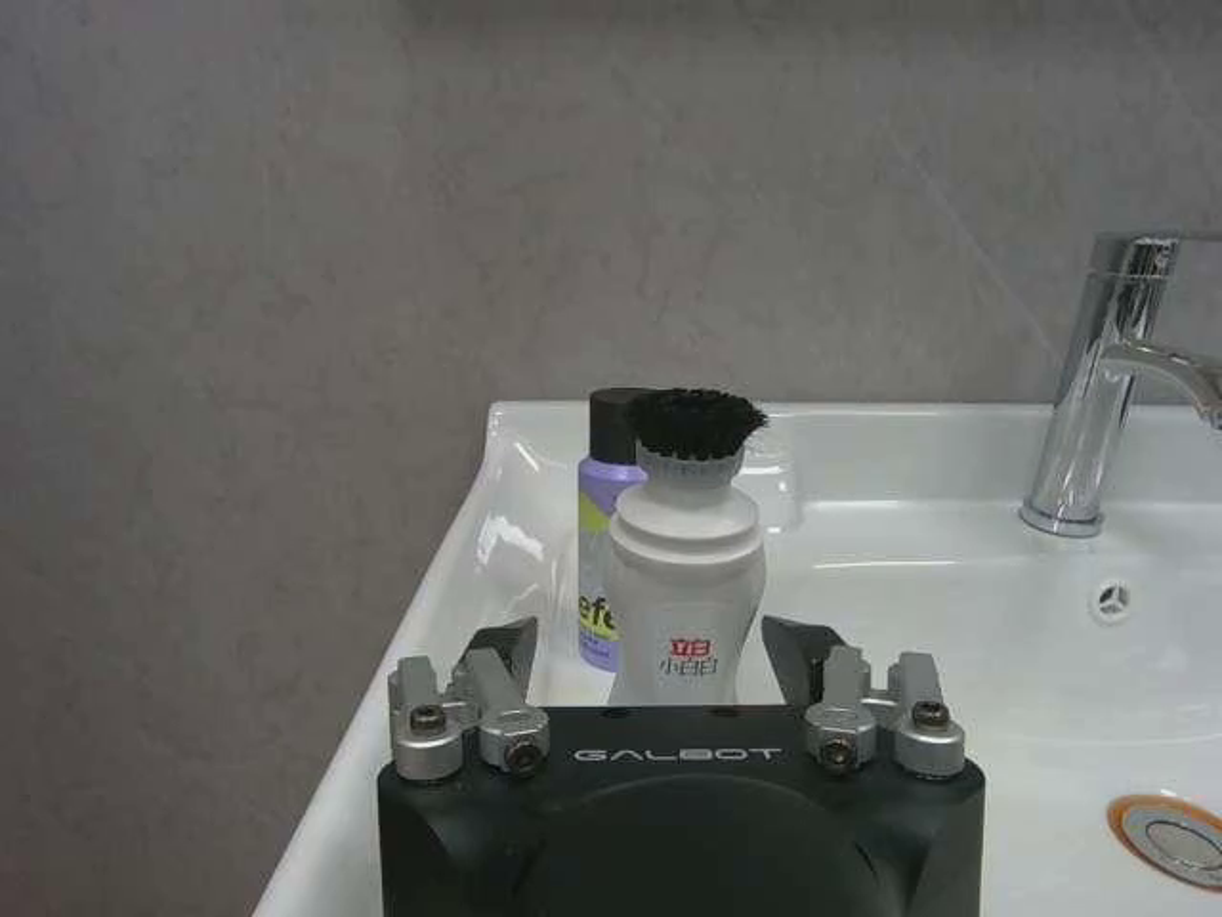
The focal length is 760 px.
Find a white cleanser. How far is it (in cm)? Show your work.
Location: (682, 572)
Endpoints: (608, 547), (764, 547)
Span in the image = 764 - 608 = 156 px
Physical span ≈ 3.8 cm
Depth = focal length * physical span / span in the image = 760 * 3.8 / 156 = 18.5 cm
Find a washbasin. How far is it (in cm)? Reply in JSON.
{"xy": [900, 554], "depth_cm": 47.4}
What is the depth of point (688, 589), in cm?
17.9
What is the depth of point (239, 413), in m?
0.541
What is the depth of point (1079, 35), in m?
0.482
